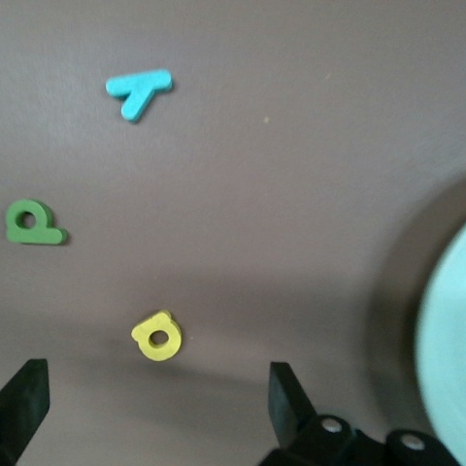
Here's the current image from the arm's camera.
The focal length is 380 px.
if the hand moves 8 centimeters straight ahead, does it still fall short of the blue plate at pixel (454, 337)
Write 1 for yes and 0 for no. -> 0
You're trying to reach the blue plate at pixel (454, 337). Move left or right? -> Right
